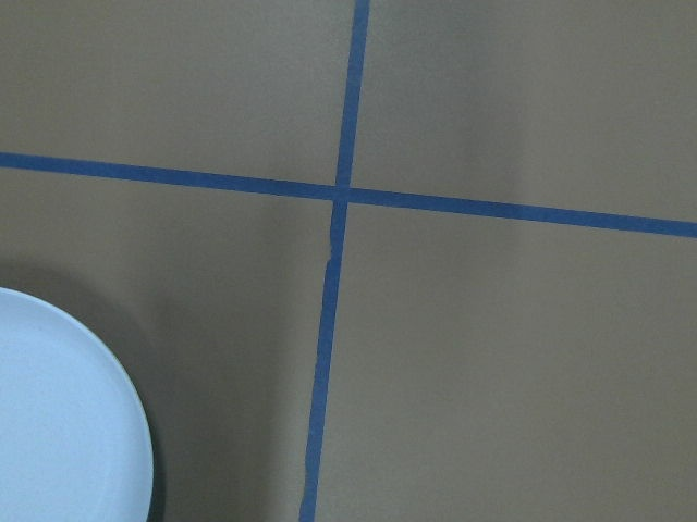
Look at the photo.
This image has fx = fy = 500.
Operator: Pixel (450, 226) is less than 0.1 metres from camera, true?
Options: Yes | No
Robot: No
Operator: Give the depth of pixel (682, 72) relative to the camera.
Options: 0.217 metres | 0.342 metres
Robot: 0.342 metres
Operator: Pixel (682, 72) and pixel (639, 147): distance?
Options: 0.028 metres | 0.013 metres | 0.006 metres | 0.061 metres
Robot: 0.061 metres
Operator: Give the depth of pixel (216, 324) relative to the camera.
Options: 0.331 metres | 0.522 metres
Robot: 0.331 metres
